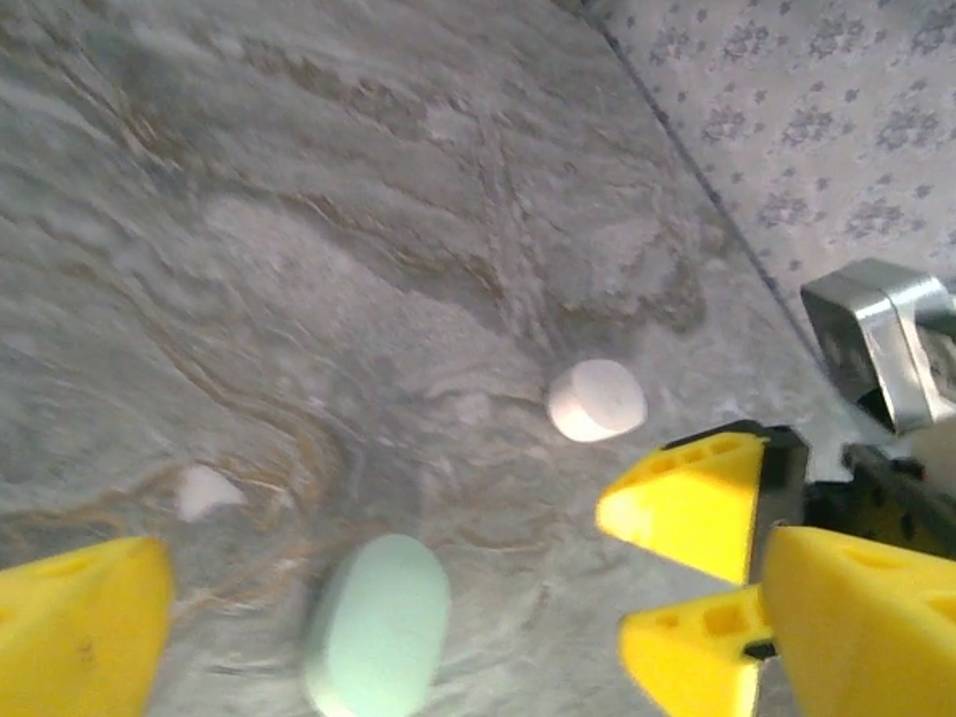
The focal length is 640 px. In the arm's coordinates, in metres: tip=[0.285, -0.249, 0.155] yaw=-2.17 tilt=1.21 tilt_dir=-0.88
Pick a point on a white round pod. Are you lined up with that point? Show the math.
White round pod: at (595, 399)
Where the gripper would land, going straight down: (180, 692)
Offset right in the image ≈ 0.163 m
Offset up in the image ≈ 0.145 m
Image right, in the arm's axes = (cos(yaw), sin(yaw)) = (cos(-2.17), sin(-2.17)) = (-0.564, -0.826)
Image up, in the arm's axes = (-sin(yaw), cos(yaw)) = (0.826, -0.564)
Move = offset right · image right + offset up · image up = 0.163 · (-0.564, -0.826) + 0.145 · (0.826, -0.564) = (0.028, -0.216) m
Goal = tip + move = (0.285, -0.249) + (0.028, -0.216) = (0.313, -0.465) m
Distance to move = √(0.028² + (-0.216)²) = 0.218 m
Lined up (within 0.02 m)? 0.218 ≥ 0.02, so no
